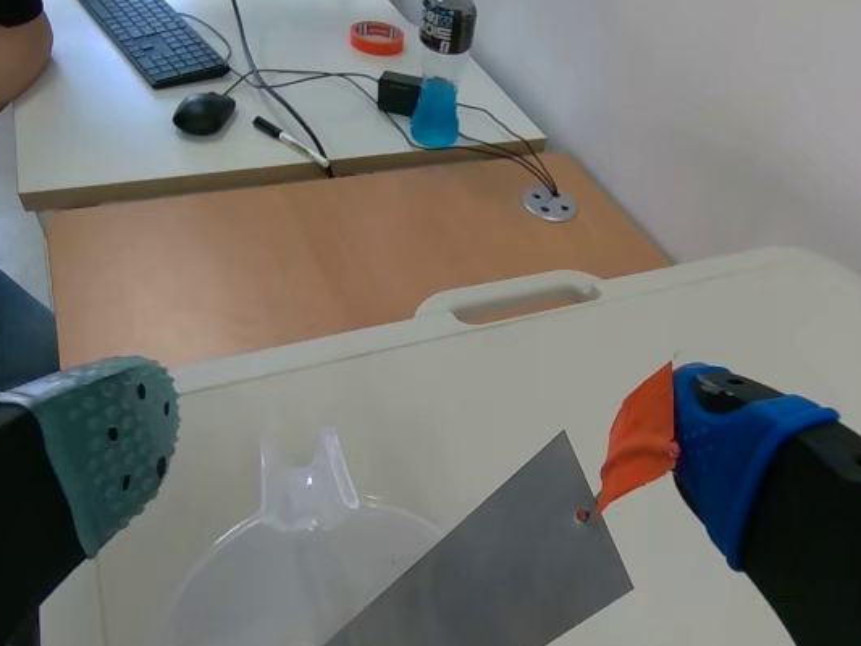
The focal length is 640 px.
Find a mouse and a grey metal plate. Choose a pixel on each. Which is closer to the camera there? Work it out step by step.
Mouse: at (202, 113), depth ~ 80.3 cm
Grey metal plate: at (522, 570), depth ~ 16.4 cm
Depths: 16.4 < 80.3
Closer: grey metal plate
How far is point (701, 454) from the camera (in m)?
0.10
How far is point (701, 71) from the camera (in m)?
0.71
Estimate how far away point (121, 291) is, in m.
0.64
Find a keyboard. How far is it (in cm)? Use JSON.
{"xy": [163, 49], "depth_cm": 90.8}
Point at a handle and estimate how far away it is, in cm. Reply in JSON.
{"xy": [469, 304], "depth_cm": 39.2}
